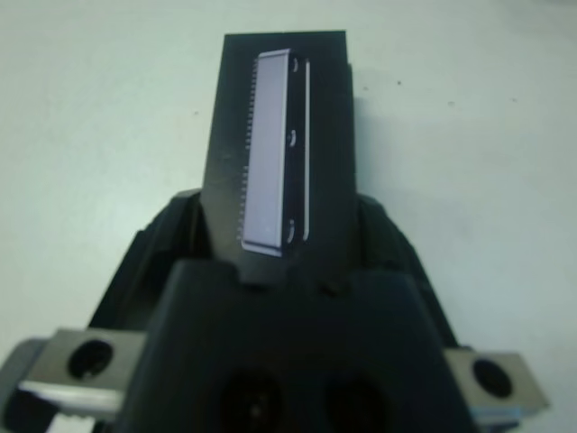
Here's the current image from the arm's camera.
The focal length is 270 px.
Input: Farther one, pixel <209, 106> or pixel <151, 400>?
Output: Pixel <209, 106>.
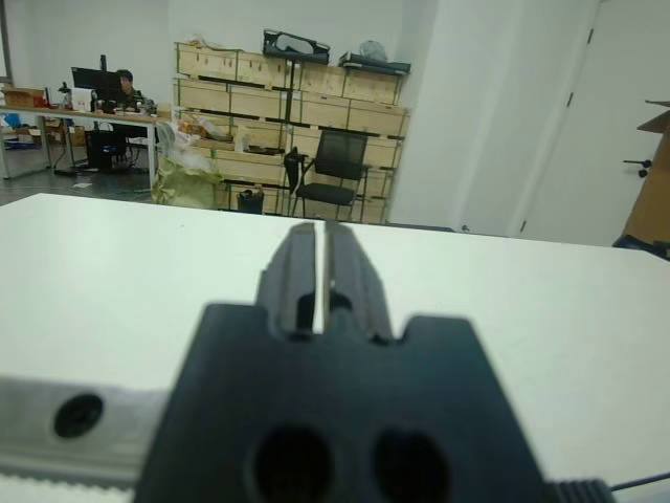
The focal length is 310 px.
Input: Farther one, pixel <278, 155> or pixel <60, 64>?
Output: Pixel <60, 64>.
